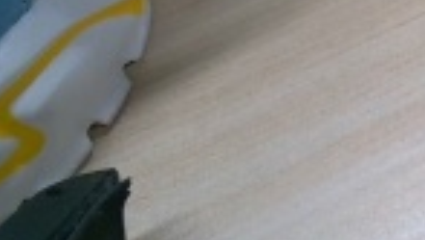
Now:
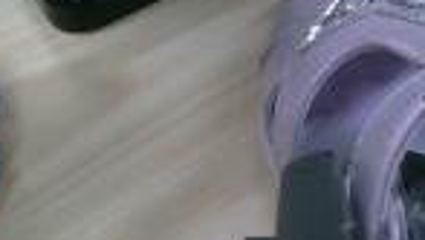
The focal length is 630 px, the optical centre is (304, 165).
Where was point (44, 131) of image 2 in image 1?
out of view
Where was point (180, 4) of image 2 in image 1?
out of view
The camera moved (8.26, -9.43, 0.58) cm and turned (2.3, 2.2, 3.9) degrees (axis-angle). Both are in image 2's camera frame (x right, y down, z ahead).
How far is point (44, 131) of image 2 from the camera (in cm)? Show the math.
In image 1: out of view, so can't triangulate
Depth by eye ≈ 17.8 cm
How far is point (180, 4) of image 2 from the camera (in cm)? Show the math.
In image 1: out of view, so can't triangulate
Depth by eye ≈ 20.4 cm
